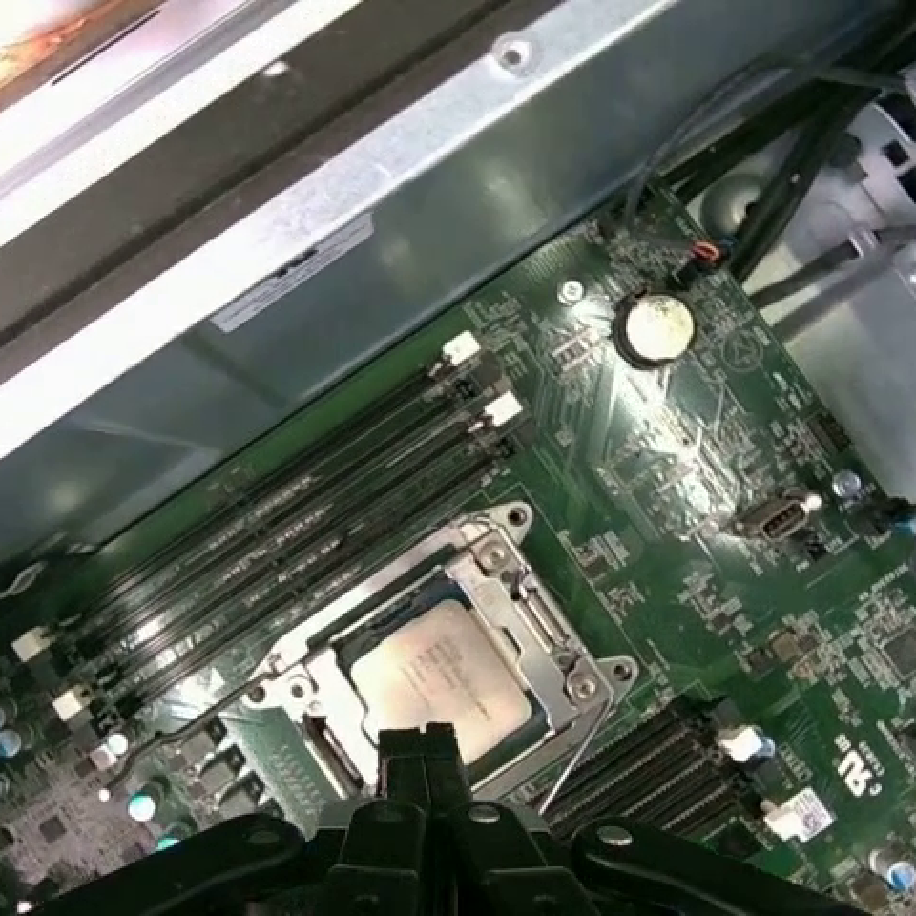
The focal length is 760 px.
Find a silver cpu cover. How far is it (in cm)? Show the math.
Pixel: (453, 638)
Opposite edges: (321, 764), (557, 605)
Span in the image = sqrt((557 - 321)^2 + (764 - 605)^2) = 285 px
Physical span: about 8.3 cm
Distance = focal length * physical span / span in the image = 760 * 8.3 / 285 = 22.1 cm
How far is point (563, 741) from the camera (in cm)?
22.1
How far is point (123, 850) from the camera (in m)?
0.226
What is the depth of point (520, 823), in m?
0.110
